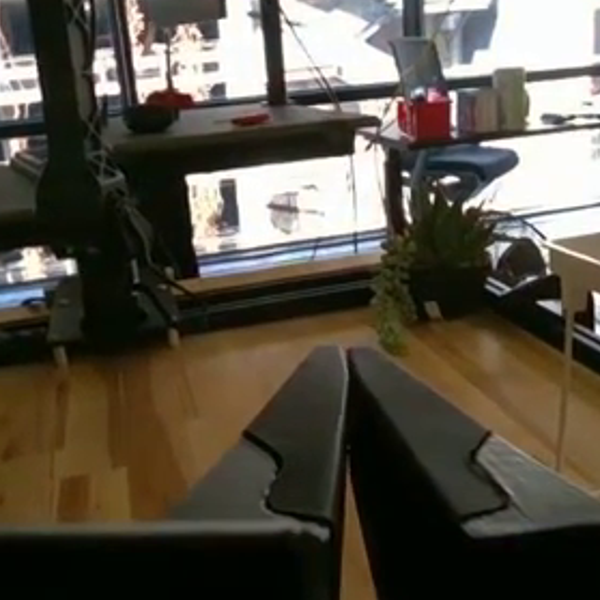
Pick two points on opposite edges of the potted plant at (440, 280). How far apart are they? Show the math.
Physical size ≈ 10.7 cm
Edges: (384, 259), (485, 297)
Size in pixels = √((485 - 384)² + (297 - 259)²) = 108 px
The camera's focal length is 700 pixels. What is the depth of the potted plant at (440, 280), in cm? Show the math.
Distance from the camera = focal length × physical size / size in pixels = 700 × 10.7 / 108 = 69.4 cm
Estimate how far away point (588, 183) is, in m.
3.550
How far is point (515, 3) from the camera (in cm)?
353.8
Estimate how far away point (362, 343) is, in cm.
64.5
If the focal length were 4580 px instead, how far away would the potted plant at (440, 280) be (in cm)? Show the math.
Distance from the camera = focal length × physical size / size in pixels = 4580 × 10.7 / 108 = 453.8 cm
